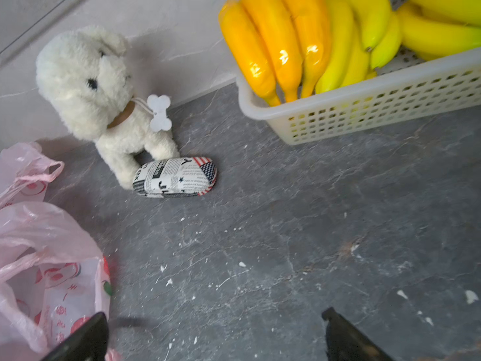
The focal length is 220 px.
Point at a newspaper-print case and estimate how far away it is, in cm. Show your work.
Position in the image: (174, 177)
Edges: (174, 158), (176, 196)
Size in pixels = √((176 - 174)² + (196 - 158)²) = 38 px
True size ≈ 6.2 cm
Depth = focal length · true size / size in pixels = 220 · 6.2 / 38 = 35.9 cm
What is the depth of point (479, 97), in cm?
22.7
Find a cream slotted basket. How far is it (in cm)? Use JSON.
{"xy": [394, 102], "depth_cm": 22.7}
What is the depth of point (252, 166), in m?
0.337
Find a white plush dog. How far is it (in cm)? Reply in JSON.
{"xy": [101, 95], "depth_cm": 28.4}
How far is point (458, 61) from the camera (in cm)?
17.5
